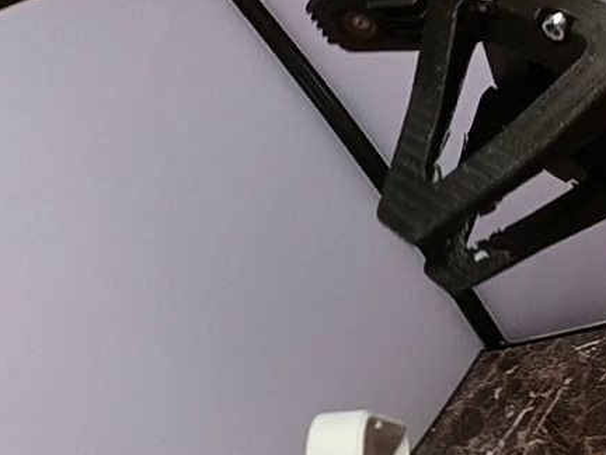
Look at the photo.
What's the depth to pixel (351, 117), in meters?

0.848 meters.

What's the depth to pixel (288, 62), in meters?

0.844 meters.

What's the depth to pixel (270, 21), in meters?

0.832 meters.

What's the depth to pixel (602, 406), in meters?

0.469 meters.

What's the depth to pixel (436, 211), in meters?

0.106 meters.

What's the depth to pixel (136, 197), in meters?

0.633 meters.

